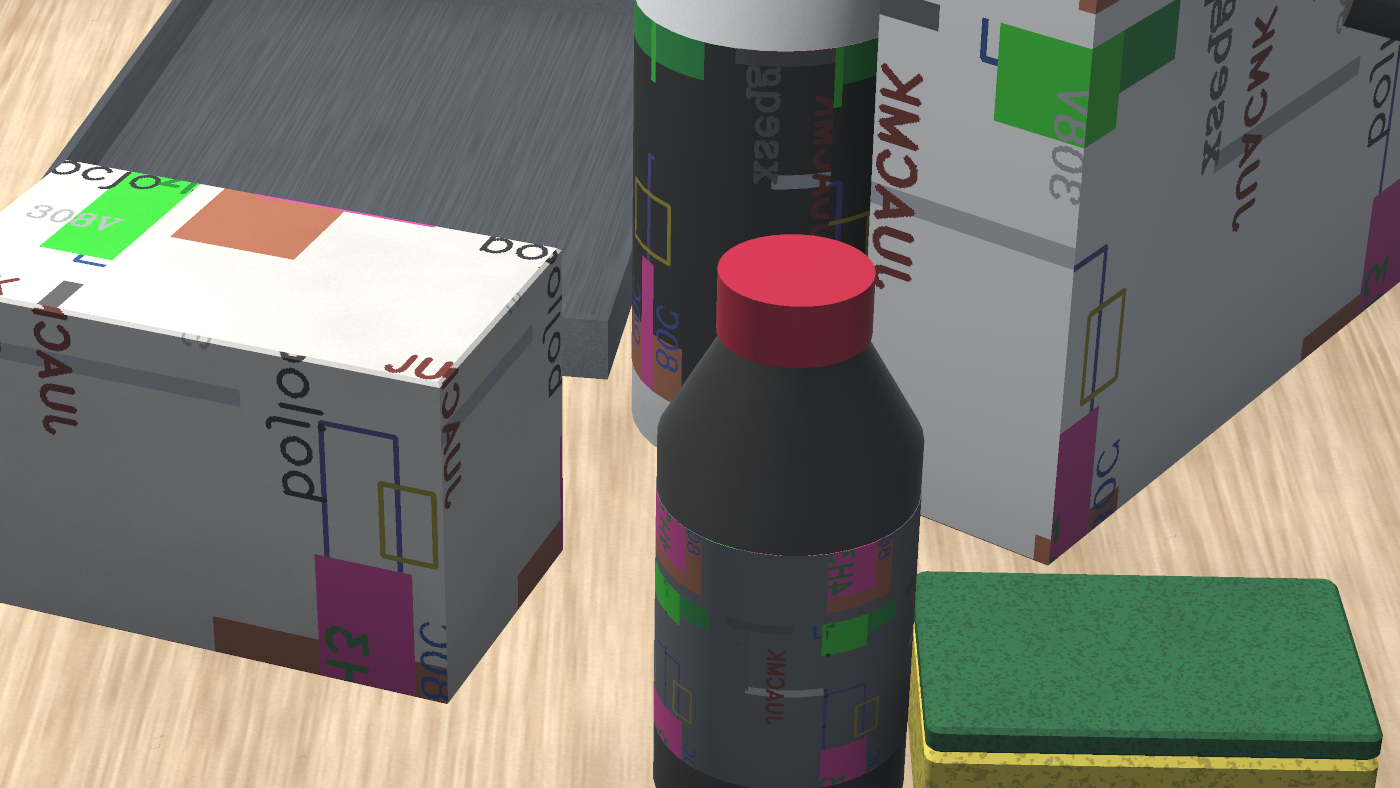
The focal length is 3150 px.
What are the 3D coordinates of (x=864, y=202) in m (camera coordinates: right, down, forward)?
(0.038, -0.044, 0.730)

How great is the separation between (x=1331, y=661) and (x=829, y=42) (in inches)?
7.06

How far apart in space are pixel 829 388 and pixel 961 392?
132 millimetres

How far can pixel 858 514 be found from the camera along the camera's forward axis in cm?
59.6

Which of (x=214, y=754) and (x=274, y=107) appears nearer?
(x=214, y=754)

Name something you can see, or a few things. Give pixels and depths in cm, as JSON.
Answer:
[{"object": "bottle", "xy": [786, 535], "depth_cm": 59.4}, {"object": "box", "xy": [276, 425], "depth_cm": 65.3}]

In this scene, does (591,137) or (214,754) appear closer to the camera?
(214,754)

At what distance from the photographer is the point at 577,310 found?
824mm

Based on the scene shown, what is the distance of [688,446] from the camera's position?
1.969 feet

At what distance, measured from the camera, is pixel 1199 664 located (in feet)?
2.075

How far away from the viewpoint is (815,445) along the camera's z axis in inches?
23.27

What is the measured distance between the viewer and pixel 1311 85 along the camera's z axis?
2.495 ft

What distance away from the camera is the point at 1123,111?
2.237 feet

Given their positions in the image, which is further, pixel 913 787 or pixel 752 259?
pixel 913 787

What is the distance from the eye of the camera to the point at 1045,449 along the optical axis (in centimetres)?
71.1

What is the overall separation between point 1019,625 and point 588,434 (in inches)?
6.46

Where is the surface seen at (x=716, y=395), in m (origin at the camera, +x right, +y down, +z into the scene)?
(0.003, 0.000, 0.597)

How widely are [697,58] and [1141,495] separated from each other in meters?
0.152
